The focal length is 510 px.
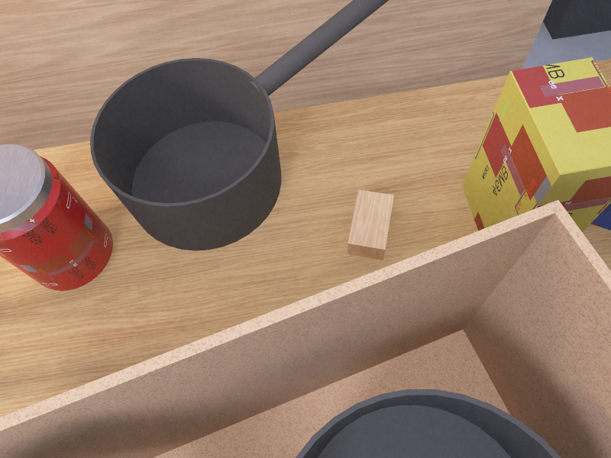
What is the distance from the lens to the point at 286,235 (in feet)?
1.689

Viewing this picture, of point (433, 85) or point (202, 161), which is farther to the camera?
point (433, 85)

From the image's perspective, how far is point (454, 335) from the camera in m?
0.456

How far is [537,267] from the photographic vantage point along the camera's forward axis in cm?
30.1

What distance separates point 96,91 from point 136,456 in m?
0.604

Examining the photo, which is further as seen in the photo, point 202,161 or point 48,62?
point 48,62

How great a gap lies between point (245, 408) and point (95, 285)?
21.0 cm

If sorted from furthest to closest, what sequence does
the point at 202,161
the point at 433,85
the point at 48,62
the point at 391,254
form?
1. the point at 433,85
2. the point at 48,62
3. the point at 202,161
4. the point at 391,254

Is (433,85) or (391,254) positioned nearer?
(391,254)

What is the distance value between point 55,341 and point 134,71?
46.2cm

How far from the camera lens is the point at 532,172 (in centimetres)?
37.5

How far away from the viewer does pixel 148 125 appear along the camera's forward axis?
1.798 feet

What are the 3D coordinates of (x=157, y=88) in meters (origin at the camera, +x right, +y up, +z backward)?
(-0.152, 0.144, -0.522)

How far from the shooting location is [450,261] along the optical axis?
269 mm

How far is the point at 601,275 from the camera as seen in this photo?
0.815ft

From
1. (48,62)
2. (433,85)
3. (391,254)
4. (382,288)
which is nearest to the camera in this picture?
(382,288)

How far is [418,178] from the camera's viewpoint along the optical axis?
1.763 ft

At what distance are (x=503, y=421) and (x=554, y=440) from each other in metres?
0.117

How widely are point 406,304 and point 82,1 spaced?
1.991 ft

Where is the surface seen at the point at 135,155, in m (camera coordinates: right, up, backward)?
(-0.184, 0.080, -0.550)

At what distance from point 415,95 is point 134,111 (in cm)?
31.2

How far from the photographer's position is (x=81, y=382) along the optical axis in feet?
1.502

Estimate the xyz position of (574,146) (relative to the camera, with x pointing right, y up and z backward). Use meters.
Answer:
(0.185, 0.057, -0.348)
